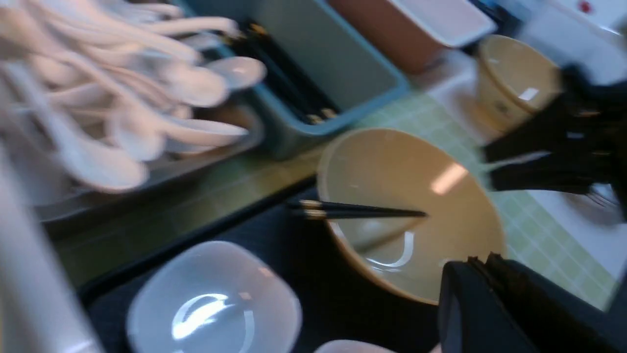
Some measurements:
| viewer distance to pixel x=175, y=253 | 418 millimetres |
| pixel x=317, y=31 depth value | 663 millimetres |
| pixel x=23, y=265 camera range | 232 millimetres |
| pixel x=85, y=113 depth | 374 millimetres |
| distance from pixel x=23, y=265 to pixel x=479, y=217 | 444 millimetres |
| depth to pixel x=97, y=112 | 379 millimetres |
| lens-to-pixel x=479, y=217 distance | 514 millimetres |
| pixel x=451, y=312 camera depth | 106 millimetres |
